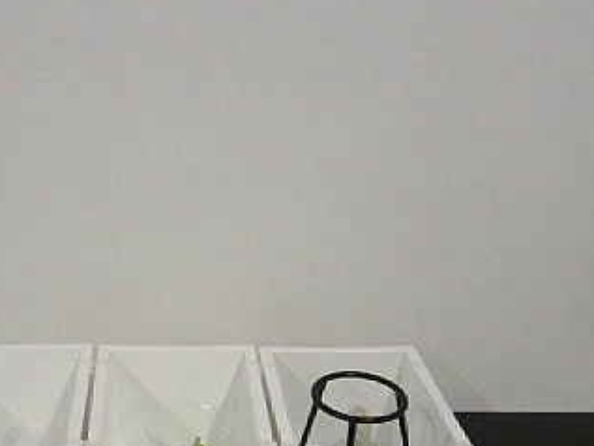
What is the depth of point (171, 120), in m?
0.876
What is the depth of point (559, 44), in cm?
85.1
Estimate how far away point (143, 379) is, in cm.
90.6
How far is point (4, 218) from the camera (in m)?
0.908
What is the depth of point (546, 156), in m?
0.897
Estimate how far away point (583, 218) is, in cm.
92.2
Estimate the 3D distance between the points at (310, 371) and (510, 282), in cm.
23.9
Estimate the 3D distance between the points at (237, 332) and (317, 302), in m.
0.089
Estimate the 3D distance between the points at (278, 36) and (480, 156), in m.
0.231
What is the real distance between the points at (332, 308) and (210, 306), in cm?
12.5
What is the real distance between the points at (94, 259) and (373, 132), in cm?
30.0
